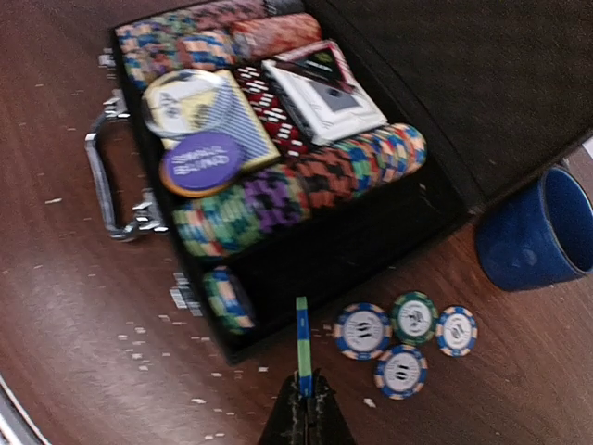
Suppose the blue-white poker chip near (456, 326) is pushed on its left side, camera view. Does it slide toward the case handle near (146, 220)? No
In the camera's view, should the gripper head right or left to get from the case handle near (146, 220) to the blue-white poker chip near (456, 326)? Right
